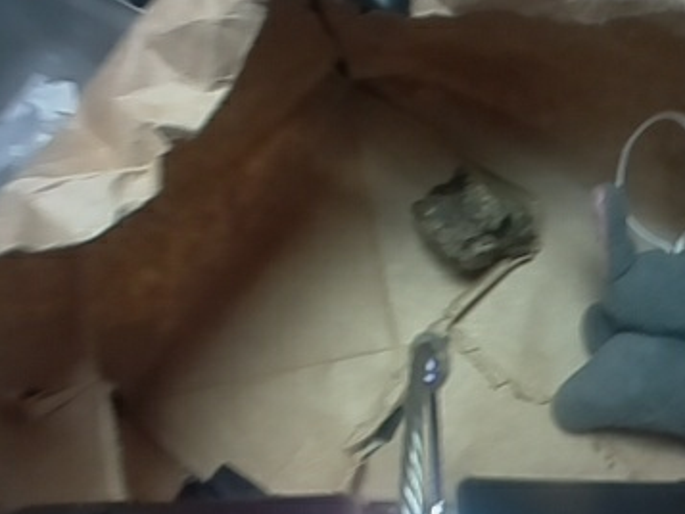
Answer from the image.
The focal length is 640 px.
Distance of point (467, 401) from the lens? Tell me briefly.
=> The depth at point (467, 401) is 21.2 cm.
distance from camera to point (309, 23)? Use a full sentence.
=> Seen from the camera, point (309, 23) lies at a depth of 19.8 cm.
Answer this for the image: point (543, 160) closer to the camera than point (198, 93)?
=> nope
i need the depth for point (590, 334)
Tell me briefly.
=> The camera is separated from point (590, 334) by 19.0 cm.
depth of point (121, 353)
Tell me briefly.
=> Point (121, 353) is at a depth of 23.4 cm.
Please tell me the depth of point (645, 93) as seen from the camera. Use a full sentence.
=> Relative to the camera, point (645, 93) sits at a depth of 18.6 cm.
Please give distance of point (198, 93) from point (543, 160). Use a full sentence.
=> Point (543, 160) lies at a distance from point (198, 93) of about 13.1 cm.
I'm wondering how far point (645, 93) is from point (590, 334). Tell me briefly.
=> The 3D distance between point (590, 334) and point (645, 93) comes to 7.5 cm.
